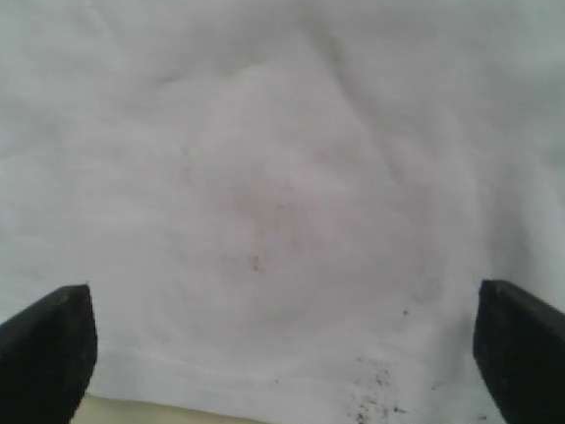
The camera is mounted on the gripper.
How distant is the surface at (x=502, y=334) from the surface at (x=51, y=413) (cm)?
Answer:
9.6 cm
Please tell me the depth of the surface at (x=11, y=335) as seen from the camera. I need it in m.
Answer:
0.090 m
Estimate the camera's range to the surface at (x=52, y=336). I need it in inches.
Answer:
3.9 in
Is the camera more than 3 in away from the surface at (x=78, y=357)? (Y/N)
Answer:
Y
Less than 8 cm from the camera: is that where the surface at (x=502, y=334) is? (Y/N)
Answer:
N
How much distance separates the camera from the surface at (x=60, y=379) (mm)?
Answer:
104 mm
